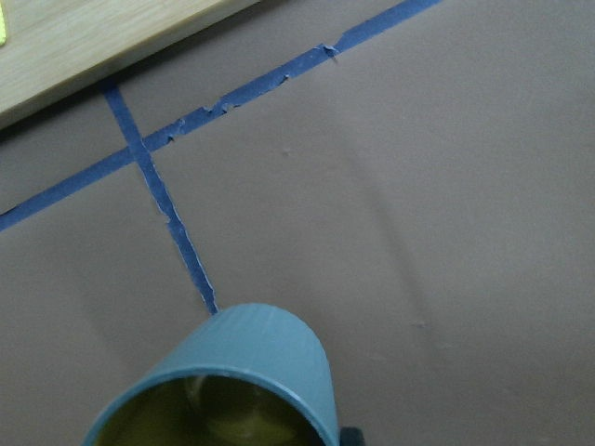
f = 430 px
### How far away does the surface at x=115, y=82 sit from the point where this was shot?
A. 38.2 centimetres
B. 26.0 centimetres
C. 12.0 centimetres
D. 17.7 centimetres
B. 26.0 centimetres

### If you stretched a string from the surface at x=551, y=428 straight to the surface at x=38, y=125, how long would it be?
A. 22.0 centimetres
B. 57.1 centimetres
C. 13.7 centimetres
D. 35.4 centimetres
D. 35.4 centimetres

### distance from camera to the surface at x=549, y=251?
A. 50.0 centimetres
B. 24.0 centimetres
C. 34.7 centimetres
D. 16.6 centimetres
B. 24.0 centimetres

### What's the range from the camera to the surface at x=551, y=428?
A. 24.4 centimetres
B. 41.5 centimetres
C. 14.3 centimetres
A. 24.4 centimetres

